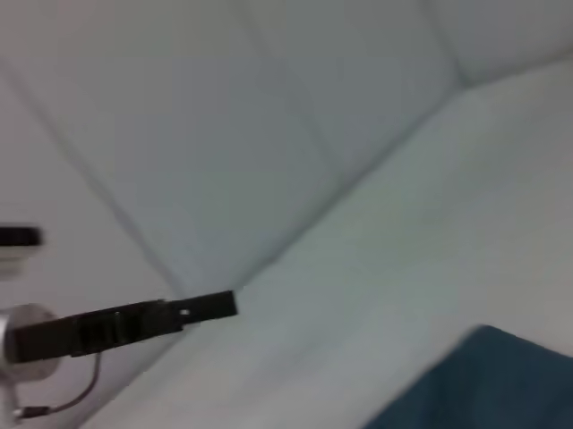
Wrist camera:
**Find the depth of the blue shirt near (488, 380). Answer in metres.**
0.411 metres

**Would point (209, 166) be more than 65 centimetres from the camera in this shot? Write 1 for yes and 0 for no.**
1

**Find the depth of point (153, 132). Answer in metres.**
0.862 metres

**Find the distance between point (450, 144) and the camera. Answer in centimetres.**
86.3 centimetres

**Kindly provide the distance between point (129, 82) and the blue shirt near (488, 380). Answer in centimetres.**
67.1 centimetres

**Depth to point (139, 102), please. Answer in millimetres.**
849 millimetres

